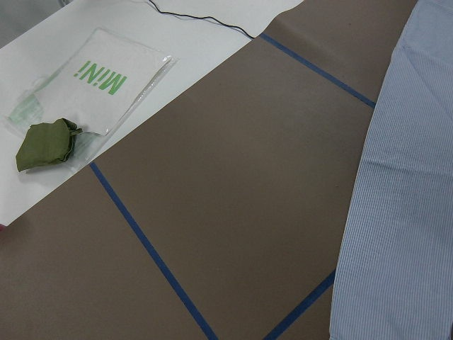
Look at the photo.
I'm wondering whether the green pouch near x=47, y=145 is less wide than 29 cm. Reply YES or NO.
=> YES
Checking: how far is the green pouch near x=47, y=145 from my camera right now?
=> 706 mm
